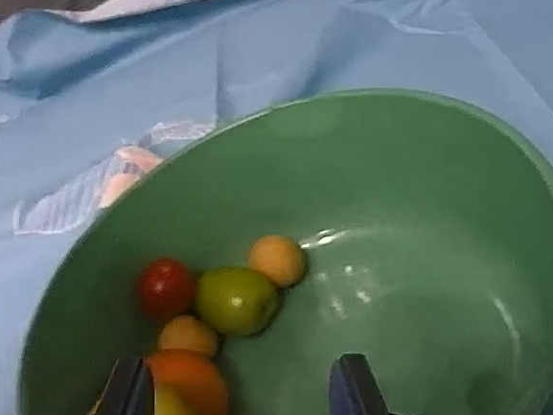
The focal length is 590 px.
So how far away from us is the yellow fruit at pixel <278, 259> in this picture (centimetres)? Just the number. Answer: 28.1
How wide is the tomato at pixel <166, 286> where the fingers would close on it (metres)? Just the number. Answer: 0.028
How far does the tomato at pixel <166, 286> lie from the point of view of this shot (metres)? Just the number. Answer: 0.269
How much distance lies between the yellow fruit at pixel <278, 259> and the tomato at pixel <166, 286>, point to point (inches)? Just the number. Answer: 2.2
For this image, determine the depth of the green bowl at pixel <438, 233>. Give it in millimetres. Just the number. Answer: 253
